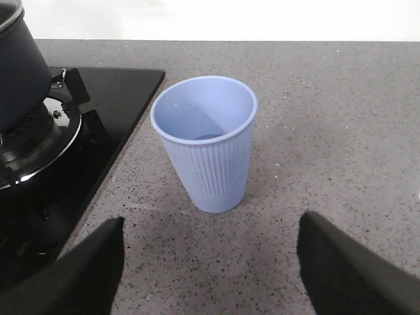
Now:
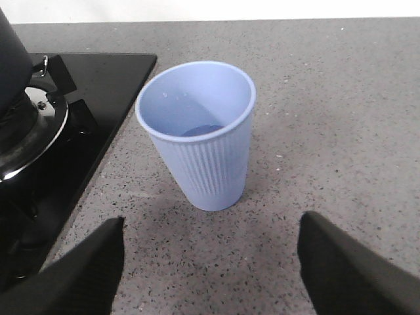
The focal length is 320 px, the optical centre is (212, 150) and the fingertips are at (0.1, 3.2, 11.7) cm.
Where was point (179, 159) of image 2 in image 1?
[188, 160]
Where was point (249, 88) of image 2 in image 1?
[252, 100]
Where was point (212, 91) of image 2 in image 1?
[218, 103]
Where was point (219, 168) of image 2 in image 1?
[223, 171]
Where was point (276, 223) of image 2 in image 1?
[273, 224]
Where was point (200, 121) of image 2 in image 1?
[206, 130]
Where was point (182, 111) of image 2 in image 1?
[190, 120]
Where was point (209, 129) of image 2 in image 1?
[214, 136]
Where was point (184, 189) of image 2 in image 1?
[190, 191]
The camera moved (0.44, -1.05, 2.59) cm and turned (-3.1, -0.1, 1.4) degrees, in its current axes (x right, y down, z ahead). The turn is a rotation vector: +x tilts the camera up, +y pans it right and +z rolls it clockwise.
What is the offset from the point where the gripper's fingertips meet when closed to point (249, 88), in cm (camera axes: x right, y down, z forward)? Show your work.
In image 1: (252, 100)
Lens distortion: small
Corrected for the turn = (252, 100) rotated by (3.1, 0.1, -1.4) degrees = (252, 81)
Shift in y = 81 - 88 = -7 px, too small to triangulate
Estimated depth ≈ 21.7 cm
Right of the camera = (x - centre x) * depth / focal length = (249 - 212) * 21.7 / 320 = 2.5 cm
Down from the camera = (y - centre y) * depth / focal length = (88 - 150) * 21.7 / 320 = -4.2 cm
Offset = (right, down, depth) - fingertips = (2.5, -4.2, 21.7) - (0.1, 3.2, 11.7) = (2.4, -7.4, 10.0) cm
Between the fingers? no
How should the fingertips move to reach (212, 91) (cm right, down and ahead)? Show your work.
In image 1: (218, 103)
Lens distortion: small
Corrected for the turn = (218, 103) rotated by (3.1, 0.1, -1.4) degrees = (217, 85)
Shift in y = 85 - 91 = -6 px, too small to triangulate
Estimated depth ≈ 24.9 cm
Right of the camera = (x - centre x) * depth / focal length = (212 - 212) * 24.9 / 320 = 0.0 cm
Down from the camera = (y - centre y) * depth / focal length = (91 - 150) * 24.9 / 320 = -4.6 cm
Offset = (right, down, depth) - fingertips = (0.0, -4.6, 24.9) - (0.1, 3.2, 11.7) = (-0.1, -7.8, 13.2) cm
Between the fingers? no
